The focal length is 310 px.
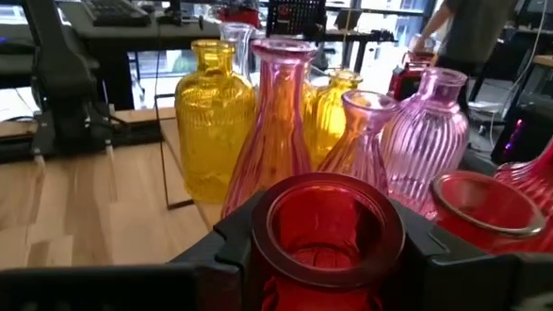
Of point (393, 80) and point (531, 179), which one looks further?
point (393, 80)

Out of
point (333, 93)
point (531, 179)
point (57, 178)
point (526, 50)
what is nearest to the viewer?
point (531, 179)

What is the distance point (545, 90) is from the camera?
7.917ft

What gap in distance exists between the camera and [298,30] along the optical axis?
2396 mm

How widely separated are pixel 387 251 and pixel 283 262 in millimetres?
24

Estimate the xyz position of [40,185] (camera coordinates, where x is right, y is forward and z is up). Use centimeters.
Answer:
(-37.2, 49.2, -4.7)

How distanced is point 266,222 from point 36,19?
23.11 inches

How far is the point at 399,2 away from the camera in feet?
13.418

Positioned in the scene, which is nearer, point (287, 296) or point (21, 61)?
point (287, 296)

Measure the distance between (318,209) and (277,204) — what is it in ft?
0.046

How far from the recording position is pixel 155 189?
0.507m

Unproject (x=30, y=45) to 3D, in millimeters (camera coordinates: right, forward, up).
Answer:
(-688, 867, 307)

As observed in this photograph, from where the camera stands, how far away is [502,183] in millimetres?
138

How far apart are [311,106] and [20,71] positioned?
0.864 metres

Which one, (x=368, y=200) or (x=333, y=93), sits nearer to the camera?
(x=368, y=200)

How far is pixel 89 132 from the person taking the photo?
1.912 feet

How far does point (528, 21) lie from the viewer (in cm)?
267.8

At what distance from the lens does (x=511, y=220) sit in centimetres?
12.7

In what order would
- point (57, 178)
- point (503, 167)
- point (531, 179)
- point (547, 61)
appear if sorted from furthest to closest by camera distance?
1. point (547, 61)
2. point (57, 178)
3. point (503, 167)
4. point (531, 179)

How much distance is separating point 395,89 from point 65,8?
3.289 meters

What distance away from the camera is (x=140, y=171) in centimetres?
54.8

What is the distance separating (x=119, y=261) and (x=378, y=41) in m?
2.990

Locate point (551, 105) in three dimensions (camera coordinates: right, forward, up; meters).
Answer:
(2.114, 2.249, 0.387)
